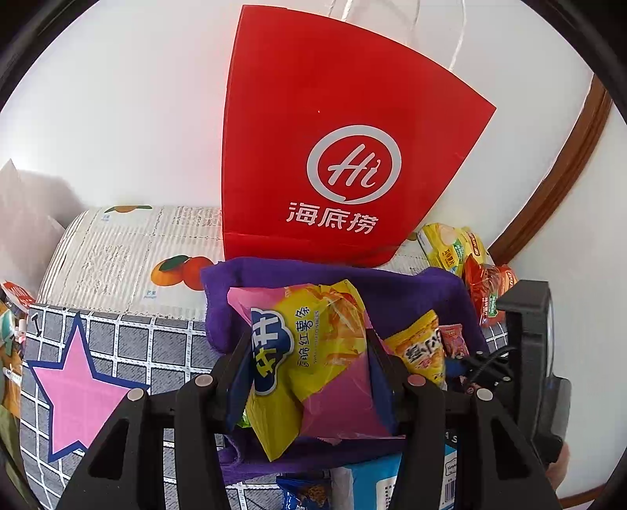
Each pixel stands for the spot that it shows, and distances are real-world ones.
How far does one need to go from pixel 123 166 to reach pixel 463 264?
21.85 inches

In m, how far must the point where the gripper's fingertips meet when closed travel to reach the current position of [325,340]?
0.027

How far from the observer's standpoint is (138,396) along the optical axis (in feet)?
0.199

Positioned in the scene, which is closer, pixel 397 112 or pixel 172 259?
pixel 397 112

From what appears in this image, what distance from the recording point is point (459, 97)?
12.9cm

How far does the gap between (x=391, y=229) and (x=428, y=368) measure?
15.8 cm

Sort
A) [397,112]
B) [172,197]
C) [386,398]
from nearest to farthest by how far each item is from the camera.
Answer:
[386,398] → [397,112] → [172,197]

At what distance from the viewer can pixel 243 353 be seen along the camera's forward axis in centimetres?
9.3

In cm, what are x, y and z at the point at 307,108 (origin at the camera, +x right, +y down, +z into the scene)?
(-0.1, -11.7, 14.4)

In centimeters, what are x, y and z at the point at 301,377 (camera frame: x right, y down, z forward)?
(-0.4, 4.7, 10.1)

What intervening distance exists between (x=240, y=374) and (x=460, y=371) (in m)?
0.212

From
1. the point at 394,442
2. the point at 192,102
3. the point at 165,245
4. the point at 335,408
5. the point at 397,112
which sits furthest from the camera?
the point at 165,245

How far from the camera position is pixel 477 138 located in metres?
0.162

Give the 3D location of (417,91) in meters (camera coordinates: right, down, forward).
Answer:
(0.082, -0.136, 0.131)

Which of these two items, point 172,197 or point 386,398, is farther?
point 172,197

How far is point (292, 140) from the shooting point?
0.167 metres

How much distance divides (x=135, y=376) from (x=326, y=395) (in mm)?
203

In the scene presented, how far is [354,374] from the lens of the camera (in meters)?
0.097

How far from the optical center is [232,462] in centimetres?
13.3

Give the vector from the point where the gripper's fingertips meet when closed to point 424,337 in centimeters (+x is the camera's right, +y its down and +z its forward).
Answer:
(10.6, 2.5, 6.7)

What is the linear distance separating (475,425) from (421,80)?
20.6 cm

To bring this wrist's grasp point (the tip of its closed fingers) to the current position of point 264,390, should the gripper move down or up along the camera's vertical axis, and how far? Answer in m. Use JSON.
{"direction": "down", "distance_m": 0.017}

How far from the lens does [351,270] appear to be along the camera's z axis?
0.282 m

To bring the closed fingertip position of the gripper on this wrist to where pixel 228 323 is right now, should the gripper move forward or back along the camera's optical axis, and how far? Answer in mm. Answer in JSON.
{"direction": "forward", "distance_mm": 77}

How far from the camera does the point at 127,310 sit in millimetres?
212

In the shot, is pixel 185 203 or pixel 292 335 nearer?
pixel 292 335

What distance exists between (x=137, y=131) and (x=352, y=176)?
278 mm
